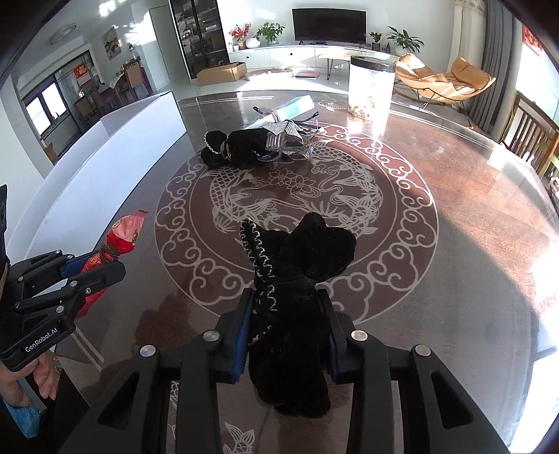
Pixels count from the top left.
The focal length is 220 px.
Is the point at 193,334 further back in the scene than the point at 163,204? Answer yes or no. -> No.
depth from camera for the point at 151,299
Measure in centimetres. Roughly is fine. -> 19
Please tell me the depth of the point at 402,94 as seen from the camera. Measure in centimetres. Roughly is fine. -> 153
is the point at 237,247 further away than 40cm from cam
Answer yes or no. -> No.
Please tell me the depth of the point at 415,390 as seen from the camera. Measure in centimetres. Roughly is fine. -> 5
